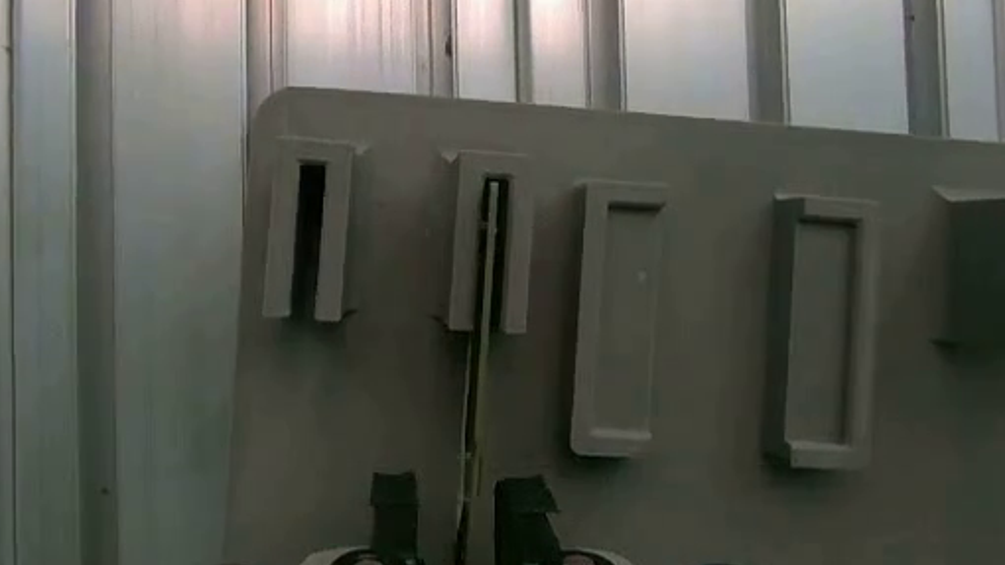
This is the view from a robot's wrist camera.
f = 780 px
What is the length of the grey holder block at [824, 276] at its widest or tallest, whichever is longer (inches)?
2.2 inches
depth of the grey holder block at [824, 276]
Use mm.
169 millimeters
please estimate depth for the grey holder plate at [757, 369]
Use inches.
6.9 inches
